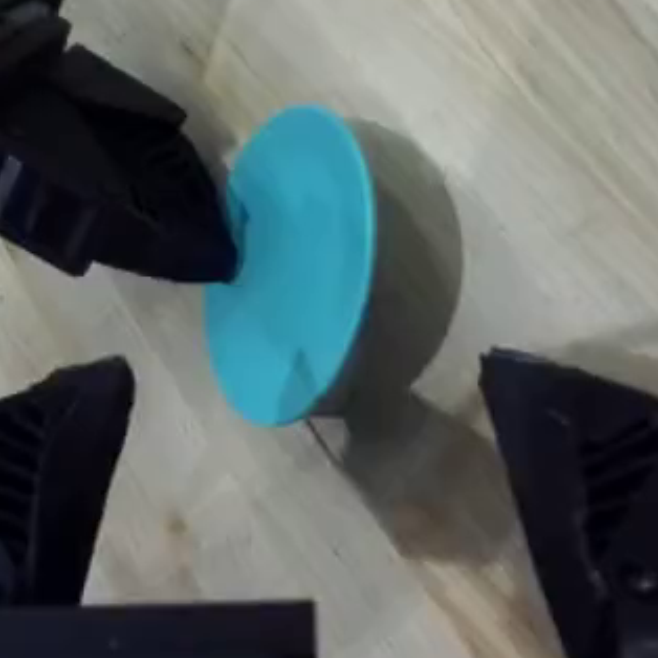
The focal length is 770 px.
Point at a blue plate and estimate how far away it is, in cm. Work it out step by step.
Position in the image: (286, 315)
Edges: (260, 424), (325, 110)
Span in pixels = √((325 − 260)² + (424 − 110)²) = 321 px
Actual span ≈ 11.4 cm
Distance = focal length × actual span / span in pixels = 770 × 11.4 / 321 = 27.3 cm
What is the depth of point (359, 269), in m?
0.246
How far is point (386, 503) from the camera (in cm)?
28.4
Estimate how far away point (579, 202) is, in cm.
24.8
